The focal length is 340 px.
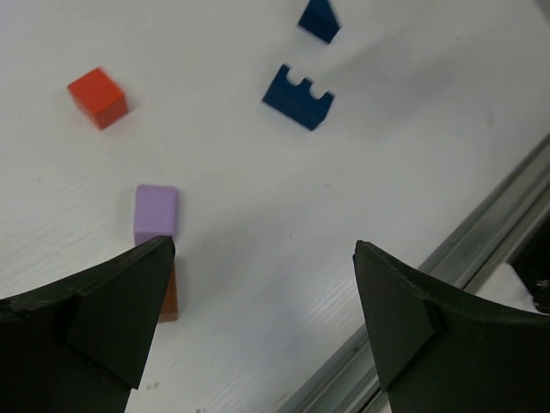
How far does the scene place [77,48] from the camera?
28.3 cm

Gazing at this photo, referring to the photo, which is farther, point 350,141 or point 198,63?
point 350,141

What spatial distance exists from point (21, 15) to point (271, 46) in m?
0.216

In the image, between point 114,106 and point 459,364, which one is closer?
point 459,364

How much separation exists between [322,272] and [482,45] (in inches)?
15.31

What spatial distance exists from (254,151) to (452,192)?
234mm

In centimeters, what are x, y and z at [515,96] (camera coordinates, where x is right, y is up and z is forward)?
(32.4, 15.2, 44.9)

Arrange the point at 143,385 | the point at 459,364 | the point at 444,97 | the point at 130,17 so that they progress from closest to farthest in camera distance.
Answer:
1. the point at 459,364
2. the point at 143,385
3. the point at 130,17
4. the point at 444,97

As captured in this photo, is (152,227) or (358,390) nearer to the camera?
(152,227)

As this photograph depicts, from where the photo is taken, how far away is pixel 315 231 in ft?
1.052

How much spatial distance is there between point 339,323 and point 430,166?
0.673ft

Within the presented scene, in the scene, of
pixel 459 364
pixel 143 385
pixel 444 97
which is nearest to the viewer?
pixel 459 364

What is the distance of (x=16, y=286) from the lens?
0.238 metres

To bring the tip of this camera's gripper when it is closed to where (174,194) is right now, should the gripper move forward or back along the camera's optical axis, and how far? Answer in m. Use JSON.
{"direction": "forward", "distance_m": 0.114}

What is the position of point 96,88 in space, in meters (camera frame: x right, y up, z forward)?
(-0.135, 0.092, 0.253)

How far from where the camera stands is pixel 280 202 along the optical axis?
0.315m

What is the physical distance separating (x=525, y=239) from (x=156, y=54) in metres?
0.451

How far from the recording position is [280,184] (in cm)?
31.8

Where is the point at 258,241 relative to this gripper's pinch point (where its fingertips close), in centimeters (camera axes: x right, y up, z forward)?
(-0.9, -1.2, 15.2)

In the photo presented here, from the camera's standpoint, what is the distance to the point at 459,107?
16.28 inches

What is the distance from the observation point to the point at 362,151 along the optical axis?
355 millimetres

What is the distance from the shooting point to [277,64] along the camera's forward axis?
1.125 feet

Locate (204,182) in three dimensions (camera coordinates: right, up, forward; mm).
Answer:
(-62, 23, 296)

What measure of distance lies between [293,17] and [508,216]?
1.122 ft

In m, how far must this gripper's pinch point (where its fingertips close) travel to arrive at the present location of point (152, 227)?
0.133

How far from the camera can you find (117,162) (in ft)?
0.905

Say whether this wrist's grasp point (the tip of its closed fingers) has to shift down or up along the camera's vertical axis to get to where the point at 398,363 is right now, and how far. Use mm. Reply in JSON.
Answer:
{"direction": "down", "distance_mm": 28}
